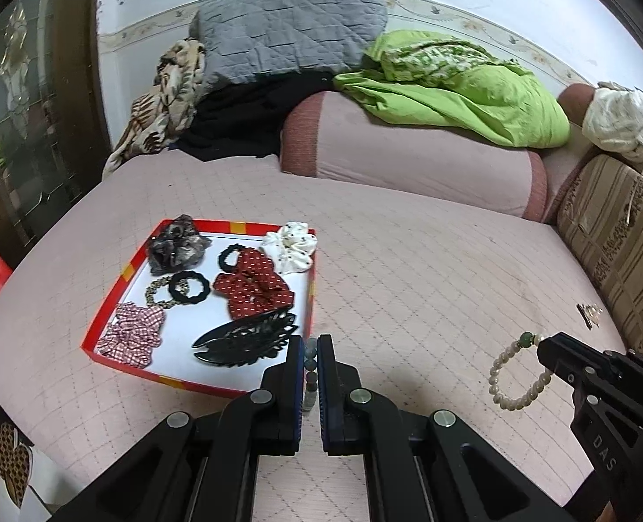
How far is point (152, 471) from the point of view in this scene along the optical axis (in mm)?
44

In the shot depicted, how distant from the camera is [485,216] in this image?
0.591m

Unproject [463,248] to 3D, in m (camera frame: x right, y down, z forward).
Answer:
(0.275, -0.027, 0.472)

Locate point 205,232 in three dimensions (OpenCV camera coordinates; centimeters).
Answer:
(-19.1, -4.9, 41.6)

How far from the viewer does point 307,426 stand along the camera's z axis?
0.724ft

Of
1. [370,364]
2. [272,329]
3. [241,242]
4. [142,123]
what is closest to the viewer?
[272,329]

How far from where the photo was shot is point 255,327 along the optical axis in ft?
0.838

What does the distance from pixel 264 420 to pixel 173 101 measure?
86.1 cm

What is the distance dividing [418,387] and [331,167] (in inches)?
21.60

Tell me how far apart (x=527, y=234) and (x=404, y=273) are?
45.5 centimetres

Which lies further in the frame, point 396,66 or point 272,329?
point 396,66

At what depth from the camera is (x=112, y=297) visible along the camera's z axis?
275 mm

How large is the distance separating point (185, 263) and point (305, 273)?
0.550 ft

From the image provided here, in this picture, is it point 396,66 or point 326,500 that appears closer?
point 326,500

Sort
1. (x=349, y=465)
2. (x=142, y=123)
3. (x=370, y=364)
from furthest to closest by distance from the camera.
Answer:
(x=142, y=123)
(x=370, y=364)
(x=349, y=465)

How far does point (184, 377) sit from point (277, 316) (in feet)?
0.399

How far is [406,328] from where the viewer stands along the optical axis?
0.329 metres

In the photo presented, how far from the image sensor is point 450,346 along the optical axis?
310 mm

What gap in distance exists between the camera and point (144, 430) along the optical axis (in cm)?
18.5

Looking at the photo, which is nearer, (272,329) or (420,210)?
(272,329)

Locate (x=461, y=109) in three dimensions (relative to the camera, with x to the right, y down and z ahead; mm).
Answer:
(358, -390, 541)

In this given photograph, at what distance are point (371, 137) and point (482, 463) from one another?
671 millimetres

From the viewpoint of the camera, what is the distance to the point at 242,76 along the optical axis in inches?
24.78
